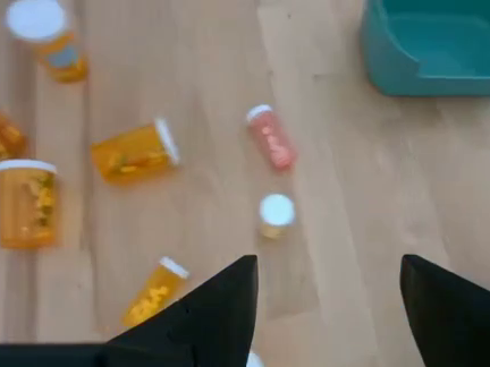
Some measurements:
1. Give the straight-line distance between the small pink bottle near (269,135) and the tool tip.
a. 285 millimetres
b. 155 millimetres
a
